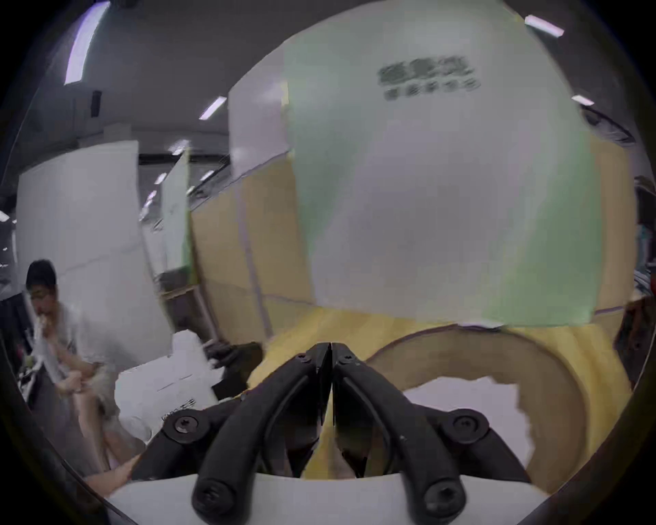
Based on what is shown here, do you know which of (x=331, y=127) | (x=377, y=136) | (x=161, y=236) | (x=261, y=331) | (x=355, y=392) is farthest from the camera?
(x=161, y=236)

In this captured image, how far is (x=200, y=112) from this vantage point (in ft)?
12.082

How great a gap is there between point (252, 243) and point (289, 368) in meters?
1.032

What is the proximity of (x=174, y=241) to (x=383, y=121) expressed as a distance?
2556 millimetres

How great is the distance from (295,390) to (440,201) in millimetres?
560

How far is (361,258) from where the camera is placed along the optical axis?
2.163 ft

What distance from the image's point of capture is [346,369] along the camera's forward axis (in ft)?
0.253

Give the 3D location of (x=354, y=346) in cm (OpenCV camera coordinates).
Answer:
(7.6, 24.0, 52.7)

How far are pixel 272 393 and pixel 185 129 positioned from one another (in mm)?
6964

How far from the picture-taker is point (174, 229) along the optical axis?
6.163 feet

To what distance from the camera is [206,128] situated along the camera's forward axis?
4366 mm

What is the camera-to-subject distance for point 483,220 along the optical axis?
40.8 cm

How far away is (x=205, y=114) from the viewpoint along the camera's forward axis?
12.761 feet

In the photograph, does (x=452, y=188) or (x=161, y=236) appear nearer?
(x=452, y=188)

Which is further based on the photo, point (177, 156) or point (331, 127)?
point (177, 156)

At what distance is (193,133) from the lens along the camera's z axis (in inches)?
162.53

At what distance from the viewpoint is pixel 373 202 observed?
0.579m

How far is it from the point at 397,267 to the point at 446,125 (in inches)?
18.02

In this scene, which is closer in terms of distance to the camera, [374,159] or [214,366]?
[214,366]

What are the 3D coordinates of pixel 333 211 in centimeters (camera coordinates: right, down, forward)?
(1.8, -18.1, 67.0)

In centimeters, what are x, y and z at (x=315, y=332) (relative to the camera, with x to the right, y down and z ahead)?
(-4.2, 23.3, 62.6)

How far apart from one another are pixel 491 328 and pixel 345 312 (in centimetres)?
51.5

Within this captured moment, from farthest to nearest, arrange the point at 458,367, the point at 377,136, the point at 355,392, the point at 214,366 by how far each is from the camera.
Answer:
the point at 377,136, the point at 458,367, the point at 214,366, the point at 355,392
